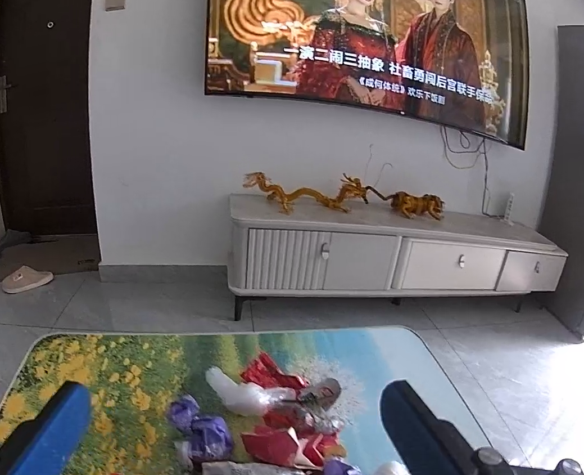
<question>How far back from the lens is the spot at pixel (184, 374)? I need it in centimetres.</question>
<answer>About 37.8 centimetres</answer>
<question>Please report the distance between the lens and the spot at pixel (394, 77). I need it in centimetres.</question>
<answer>About 125.5 centimetres</answer>
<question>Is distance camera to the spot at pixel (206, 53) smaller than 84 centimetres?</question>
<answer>Nope</answer>
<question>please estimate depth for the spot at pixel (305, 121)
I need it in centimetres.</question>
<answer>About 131.5 centimetres</answer>
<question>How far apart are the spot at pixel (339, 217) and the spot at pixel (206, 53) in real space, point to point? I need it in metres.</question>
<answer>About 0.776 metres</answer>
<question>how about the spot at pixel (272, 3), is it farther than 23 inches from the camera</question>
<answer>Yep</answer>
